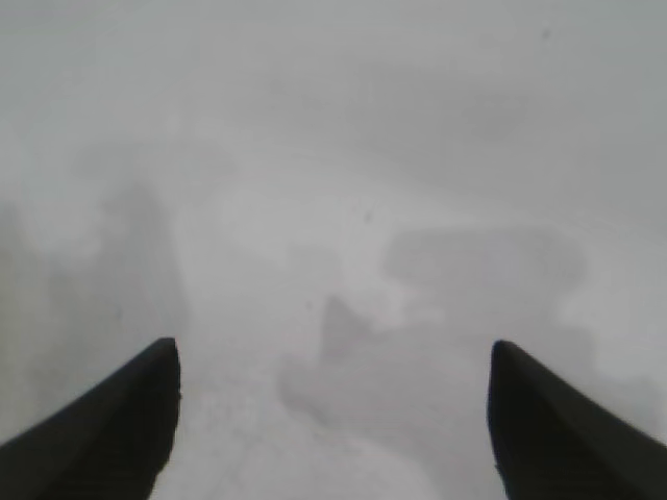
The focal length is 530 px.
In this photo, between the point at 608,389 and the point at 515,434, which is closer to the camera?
the point at 515,434

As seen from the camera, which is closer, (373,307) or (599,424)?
(599,424)

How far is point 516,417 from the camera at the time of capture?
0.347 ft

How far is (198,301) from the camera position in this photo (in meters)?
0.28

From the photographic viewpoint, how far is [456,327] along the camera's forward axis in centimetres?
24.4

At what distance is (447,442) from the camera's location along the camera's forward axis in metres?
0.24

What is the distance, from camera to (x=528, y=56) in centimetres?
25.6

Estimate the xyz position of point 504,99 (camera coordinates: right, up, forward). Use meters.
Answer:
(0.080, 0.067, 0.256)

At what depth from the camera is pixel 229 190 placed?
0.28 meters

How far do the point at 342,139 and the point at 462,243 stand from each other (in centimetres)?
8.1

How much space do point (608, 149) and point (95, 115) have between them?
27.3 centimetres

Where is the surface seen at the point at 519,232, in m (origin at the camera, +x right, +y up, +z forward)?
(0.083, 0.003, 0.244)

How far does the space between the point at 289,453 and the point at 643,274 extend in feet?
0.58

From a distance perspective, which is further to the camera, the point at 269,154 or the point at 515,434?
the point at 269,154

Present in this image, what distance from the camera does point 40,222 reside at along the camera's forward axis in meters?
0.31

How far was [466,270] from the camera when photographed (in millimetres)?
247

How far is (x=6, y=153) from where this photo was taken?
1.067 ft

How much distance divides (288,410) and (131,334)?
3.73 inches

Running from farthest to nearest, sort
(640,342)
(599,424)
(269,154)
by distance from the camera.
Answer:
1. (269,154)
2. (640,342)
3. (599,424)

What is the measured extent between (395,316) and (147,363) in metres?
0.16

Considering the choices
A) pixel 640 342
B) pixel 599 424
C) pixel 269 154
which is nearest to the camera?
pixel 599 424

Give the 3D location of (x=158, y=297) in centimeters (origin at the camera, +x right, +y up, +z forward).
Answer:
(-9.4, -3.1, 28.4)

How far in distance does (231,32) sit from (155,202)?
104mm
